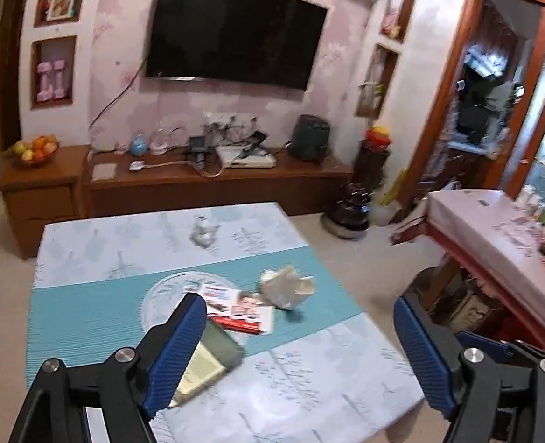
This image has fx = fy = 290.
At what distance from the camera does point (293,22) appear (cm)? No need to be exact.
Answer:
156 cm
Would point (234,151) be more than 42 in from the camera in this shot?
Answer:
yes
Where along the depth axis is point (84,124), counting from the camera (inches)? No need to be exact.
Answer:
54 in
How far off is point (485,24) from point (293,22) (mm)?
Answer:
2178 mm
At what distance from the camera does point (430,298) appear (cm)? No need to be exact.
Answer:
121 cm
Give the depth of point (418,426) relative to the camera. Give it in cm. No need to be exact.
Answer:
90 cm
